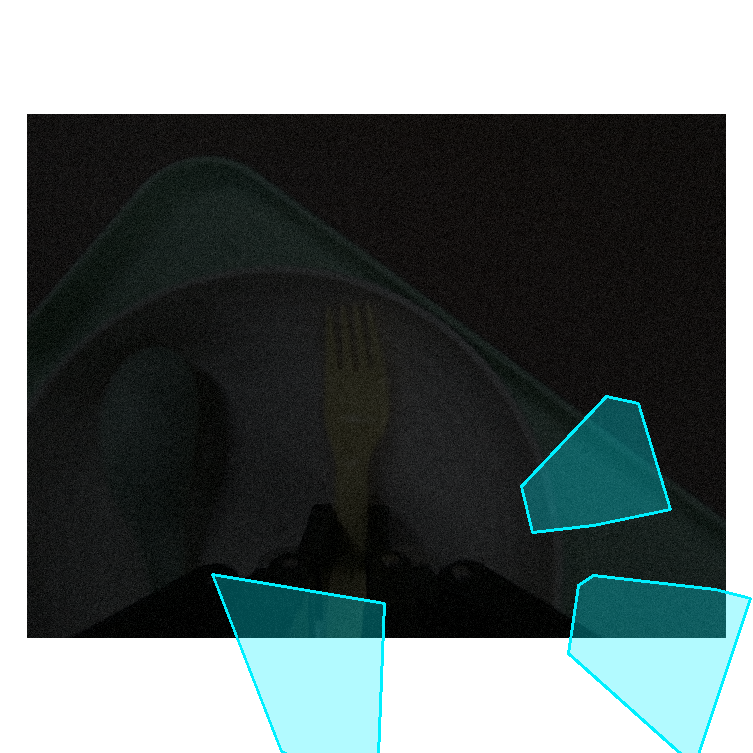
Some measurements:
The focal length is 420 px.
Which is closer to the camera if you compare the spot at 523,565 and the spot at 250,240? spot at 523,565
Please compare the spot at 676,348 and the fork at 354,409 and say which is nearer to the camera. fork at 354,409
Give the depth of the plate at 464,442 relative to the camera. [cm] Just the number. 16
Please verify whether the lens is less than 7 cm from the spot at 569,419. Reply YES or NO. NO
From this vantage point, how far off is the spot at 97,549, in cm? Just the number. 16
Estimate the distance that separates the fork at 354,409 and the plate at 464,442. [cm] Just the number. 4
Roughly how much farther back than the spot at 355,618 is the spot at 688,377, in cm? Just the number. 3
